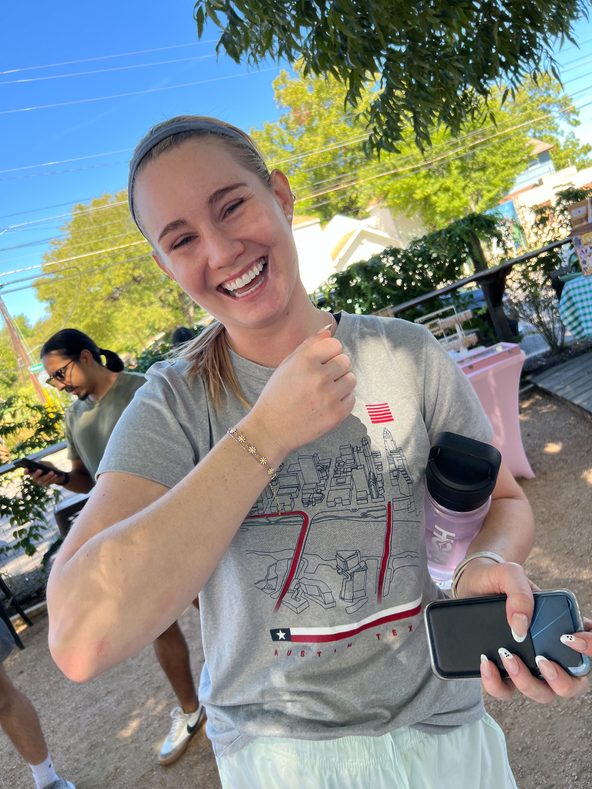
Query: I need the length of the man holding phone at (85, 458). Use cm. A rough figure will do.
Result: Around 153 cm.
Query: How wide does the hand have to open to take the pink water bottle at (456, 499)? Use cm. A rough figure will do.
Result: Around 8 cm.
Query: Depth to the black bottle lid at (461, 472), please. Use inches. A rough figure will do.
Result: Around 36 in.
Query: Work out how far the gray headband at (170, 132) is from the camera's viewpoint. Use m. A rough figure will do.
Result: Around 0.91 m.
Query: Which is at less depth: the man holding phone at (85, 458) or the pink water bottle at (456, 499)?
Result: The pink water bottle.
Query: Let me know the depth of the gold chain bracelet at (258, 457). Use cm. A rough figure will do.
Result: Around 79 cm.
